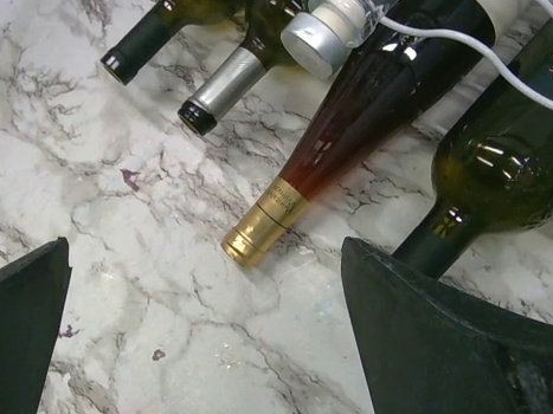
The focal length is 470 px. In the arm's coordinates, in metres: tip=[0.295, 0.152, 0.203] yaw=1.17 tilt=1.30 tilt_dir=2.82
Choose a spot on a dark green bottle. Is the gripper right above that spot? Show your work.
Dark green bottle: pixel (514, 162)
Where the gripper would land: (290, 328)
Error right in the image: about 0.136 m
Error up in the image: about 0.071 m
Image right, in the arm's axes = (cos(yaw), sin(yaw)) = (cos(1.17), sin(1.17)) = (0.390, 0.921)
Image up, in the arm's axes = (-sin(yaw), cos(yaw)) = (-0.921, 0.390)
Move = error right * image right + error up * image up = 0.136 * (0.390, 0.921) + 0.071 * (-0.921, 0.390) = (-0.012, 0.153) m
Target = tip + move = (0.295, 0.152) + (-0.012, 0.153) = (0.283, 0.305) m
Distance to move = sqrt((-0.012)^2 + 0.153^2) = 0.153 m
Lined up (within 0.02 m)? 0.153 >= 0.02, so no
